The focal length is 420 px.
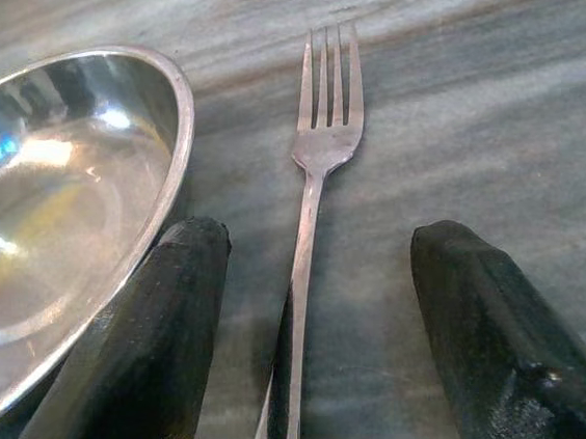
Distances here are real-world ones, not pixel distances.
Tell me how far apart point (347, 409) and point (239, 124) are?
0.330 feet

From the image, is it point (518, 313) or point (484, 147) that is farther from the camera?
point (484, 147)

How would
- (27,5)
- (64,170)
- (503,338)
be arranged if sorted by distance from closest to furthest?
(503,338) → (64,170) → (27,5)

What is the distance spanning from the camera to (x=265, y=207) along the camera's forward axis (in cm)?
12.2

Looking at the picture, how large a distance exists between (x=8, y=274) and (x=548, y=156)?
6.62 inches

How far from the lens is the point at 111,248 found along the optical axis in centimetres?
13.0

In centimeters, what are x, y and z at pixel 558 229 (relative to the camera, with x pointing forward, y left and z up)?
(9.2, -5.8, -0.2)

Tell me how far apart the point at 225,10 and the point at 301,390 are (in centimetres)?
18.6

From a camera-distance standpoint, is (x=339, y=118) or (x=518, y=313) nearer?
(x=518, y=313)

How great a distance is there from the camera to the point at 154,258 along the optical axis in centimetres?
8.1

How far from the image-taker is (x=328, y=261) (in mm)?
106

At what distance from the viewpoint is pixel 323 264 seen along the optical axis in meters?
0.10

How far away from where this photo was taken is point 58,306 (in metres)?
0.13

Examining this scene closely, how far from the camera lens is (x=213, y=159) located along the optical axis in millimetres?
141

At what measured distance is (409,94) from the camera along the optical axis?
0.13 metres

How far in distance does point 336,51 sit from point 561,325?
0.12 meters

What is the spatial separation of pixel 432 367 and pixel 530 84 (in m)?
0.09

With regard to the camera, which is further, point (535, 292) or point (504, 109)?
point (504, 109)

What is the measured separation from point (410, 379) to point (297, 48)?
0.13 m

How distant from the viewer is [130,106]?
0.495 ft

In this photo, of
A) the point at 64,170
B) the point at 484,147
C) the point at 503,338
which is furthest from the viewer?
the point at 64,170

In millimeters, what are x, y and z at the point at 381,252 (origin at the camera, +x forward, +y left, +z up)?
(103, -22, -8)

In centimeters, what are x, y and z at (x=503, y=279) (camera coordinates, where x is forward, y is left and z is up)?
(7.1, -3.6, -1.0)
